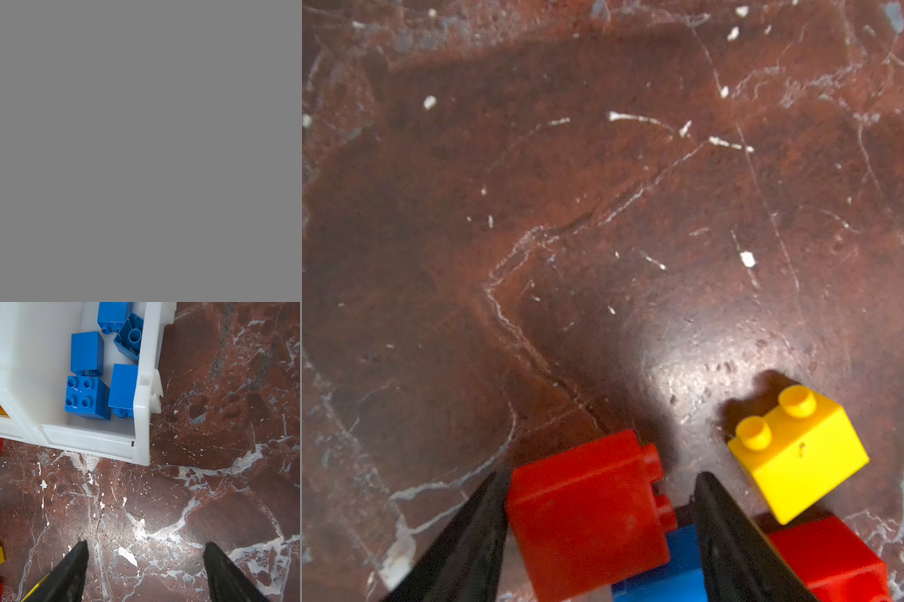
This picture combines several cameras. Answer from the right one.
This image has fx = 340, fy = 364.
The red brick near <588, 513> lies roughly 0.5 centimeters from the fingertips.
